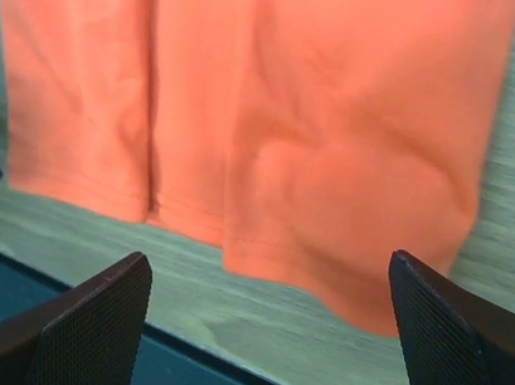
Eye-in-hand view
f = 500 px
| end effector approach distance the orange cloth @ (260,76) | 0.079 meters |
